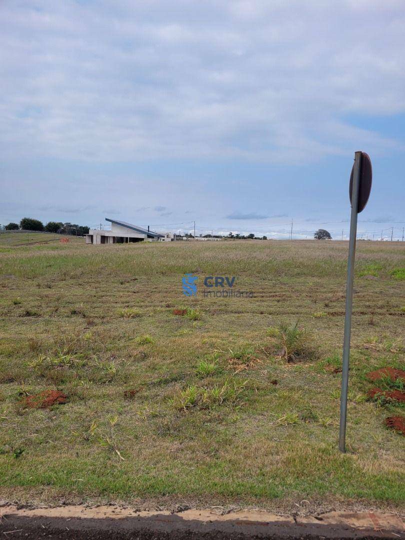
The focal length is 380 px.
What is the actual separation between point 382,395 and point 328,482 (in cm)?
201

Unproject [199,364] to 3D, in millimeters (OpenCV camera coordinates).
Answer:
(-40, 1387, 5605)

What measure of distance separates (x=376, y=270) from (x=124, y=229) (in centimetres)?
4872

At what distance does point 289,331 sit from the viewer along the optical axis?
6.31m

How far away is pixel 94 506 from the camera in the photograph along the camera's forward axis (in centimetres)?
287

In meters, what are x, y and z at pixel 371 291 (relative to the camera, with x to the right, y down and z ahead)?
(5.95, 0.77, 13.51)

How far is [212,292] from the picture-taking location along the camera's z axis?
13.0m

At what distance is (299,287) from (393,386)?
30.7 feet

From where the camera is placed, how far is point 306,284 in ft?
49.3

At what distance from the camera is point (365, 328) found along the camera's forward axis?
8.27 m

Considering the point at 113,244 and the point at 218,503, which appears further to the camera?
the point at 113,244

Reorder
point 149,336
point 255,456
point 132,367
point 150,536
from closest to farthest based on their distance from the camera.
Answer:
point 150,536 < point 255,456 < point 132,367 < point 149,336

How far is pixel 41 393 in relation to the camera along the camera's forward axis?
481cm

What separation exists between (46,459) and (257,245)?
34.0 metres

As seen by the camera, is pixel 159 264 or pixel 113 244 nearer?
pixel 159 264

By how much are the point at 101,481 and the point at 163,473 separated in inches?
20.2

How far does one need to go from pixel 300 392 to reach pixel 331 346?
2156 mm

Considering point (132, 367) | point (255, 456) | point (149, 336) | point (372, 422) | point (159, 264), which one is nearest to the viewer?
point (255, 456)

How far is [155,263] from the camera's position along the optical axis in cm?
1908

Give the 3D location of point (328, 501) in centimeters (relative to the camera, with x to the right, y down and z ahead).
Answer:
(96, 175, 290)

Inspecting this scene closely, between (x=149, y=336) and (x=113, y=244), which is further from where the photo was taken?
(x=113, y=244)

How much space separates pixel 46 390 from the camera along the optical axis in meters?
4.92

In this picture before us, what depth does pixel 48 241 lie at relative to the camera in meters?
57.7
